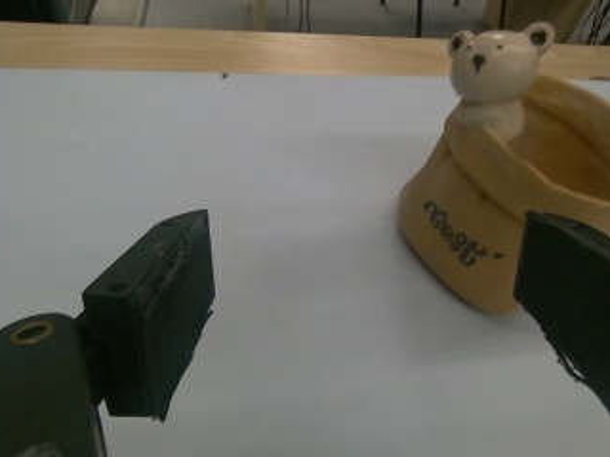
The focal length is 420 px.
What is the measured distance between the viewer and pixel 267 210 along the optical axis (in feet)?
0.695

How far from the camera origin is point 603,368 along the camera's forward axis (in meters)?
0.073

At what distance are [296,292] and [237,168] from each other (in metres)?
0.083

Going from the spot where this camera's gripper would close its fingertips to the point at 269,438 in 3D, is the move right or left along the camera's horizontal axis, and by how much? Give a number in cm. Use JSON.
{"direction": "left", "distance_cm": 2.7}

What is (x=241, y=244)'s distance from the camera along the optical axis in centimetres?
19.7

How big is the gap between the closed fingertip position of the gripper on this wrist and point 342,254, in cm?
8.8

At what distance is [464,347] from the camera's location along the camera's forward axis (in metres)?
0.174

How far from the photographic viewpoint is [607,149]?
0.536 feet

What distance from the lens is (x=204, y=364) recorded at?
16.0 cm

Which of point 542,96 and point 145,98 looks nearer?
point 542,96

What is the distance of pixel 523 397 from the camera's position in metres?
0.162

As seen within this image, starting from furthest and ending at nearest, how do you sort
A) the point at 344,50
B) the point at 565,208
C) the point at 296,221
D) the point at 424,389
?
the point at 344,50 → the point at 296,221 → the point at 424,389 → the point at 565,208

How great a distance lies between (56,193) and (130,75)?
0.108 m

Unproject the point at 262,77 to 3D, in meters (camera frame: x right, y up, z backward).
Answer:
(-0.029, 0.105, -0.288)

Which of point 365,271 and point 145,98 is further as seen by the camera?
point 145,98

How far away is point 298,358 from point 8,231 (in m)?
0.142

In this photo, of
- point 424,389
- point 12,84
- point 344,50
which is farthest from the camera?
point 344,50

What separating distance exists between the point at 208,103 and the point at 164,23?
1677mm

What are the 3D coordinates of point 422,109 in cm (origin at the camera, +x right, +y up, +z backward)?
(8.1, 8.2, -28.2)

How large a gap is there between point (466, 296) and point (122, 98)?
0.745 feet

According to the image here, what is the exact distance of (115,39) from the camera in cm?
34.0

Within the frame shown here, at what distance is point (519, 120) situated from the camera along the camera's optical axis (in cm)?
14.4

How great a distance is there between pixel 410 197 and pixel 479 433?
102mm

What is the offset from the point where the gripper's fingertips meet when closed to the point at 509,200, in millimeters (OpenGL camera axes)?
(58, 12, -31)

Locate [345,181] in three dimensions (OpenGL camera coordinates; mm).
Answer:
(23, 26, -231)

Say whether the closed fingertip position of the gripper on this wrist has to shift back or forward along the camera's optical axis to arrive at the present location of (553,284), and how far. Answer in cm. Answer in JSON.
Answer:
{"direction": "back", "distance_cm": 2.6}

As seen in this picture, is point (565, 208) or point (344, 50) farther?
point (344, 50)
